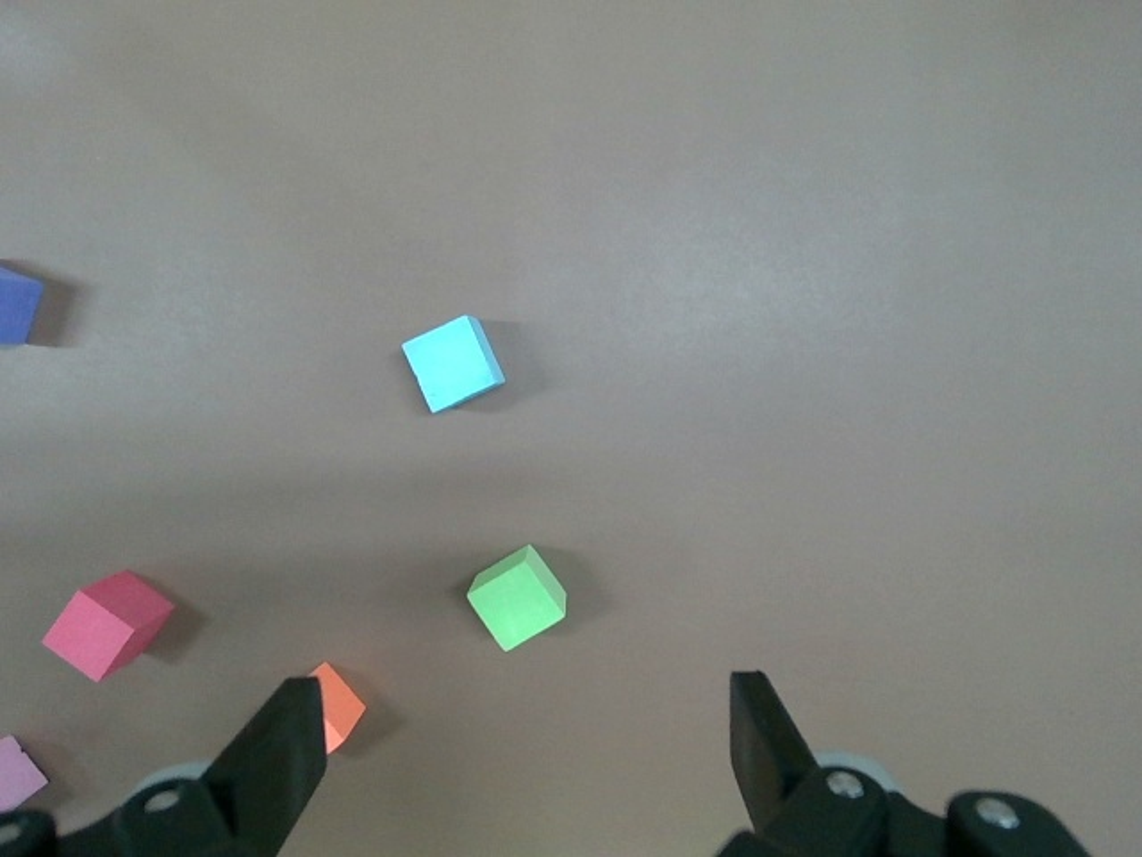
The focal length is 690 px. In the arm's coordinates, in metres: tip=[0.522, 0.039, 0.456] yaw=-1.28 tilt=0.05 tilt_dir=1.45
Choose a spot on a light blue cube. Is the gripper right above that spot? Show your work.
Light blue cube: at (450, 363)
Where the gripper would land: (584, 449)
Offset right in the picture ≈ -0.105 m
Offset up in the picture ≈ 0.078 m
Picture right, in the arm's axes = (cos(yaw), sin(yaw)) = (cos(-1.28), sin(-1.28)) = (0.287, -0.958)
Picture up, in the arm's axes = (-sin(yaw), cos(yaw)) = (0.958, 0.287)
Move = offset right × picture right + offset up × picture up = -0.105 × (0.287, -0.958) + 0.078 × (0.958, 0.287) = (0.045, 0.123) m
Goal = tip + move = (0.522, 0.039) + (0.045, 0.123) = (0.567, 0.162) m
Length of the move = √(0.045² + 0.123²) = 0.131 m
Lined up (within 0.02 m)? 0.131 ≥ 0.02, so no
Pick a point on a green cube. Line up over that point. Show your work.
Green cube: at (520, 597)
Where the gripper would land: (584, 449)
Offset right in the picture ≈ -0.054 m
Offset up in the picture ≈ -0.117 m
Picture right, in the arm's axes = (cos(yaw), sin(yaw)) = (cos(-1.28), sin(-1.28)) = (0.287, -0.958)
Picture up, in the arm's axes = (-sin(yaw), cos(yaw)) = (0.958, 0.287)
Move = offset right × picture right + offset up × picture up = -0.054 × (0.287, -0.958) + (-0.117) × (0.958, 0.287) = (-0.128, 0.018) m
Goal = tip + move = (0.522, 0.039) + (-0.128, 0.018) = (0.394, 0.057) m
Length of the move = √((-0.128)² + 0.018²) = 0.129 m
Lined up before the move (within 0.02 m)? 0.129 ≥ 0.02, so no
